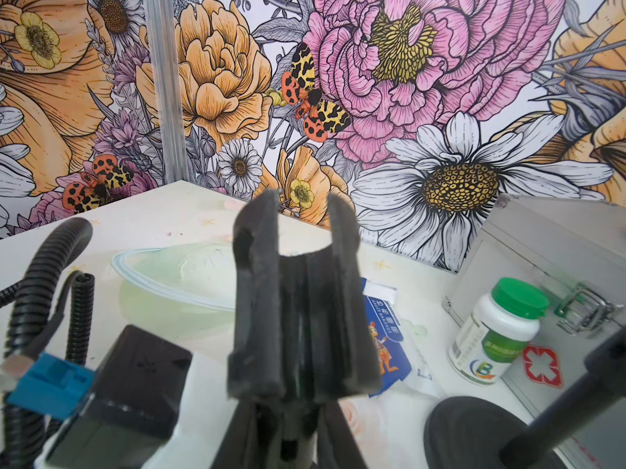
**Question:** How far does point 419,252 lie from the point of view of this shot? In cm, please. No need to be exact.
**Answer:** 53

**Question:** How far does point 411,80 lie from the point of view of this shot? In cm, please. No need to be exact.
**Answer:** 44

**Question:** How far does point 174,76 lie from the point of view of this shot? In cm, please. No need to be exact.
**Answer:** 58

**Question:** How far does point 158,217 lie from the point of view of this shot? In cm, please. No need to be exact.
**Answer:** 47

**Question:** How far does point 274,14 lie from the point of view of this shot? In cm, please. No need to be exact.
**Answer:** 47

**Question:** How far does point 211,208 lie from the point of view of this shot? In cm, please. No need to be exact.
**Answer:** 54

